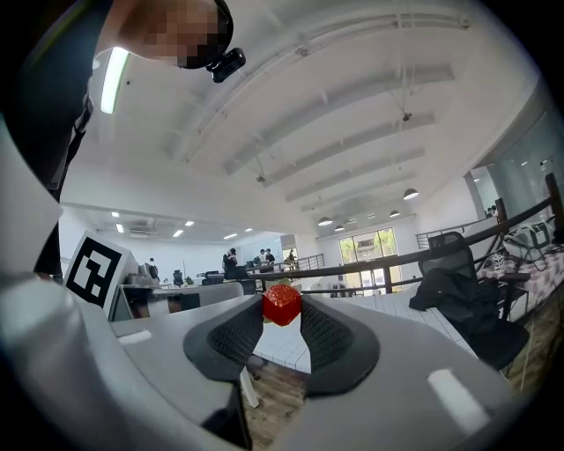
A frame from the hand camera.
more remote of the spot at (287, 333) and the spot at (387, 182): the spot at (387, 182)
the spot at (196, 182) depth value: 2.68 m
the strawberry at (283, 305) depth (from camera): 0.10 m
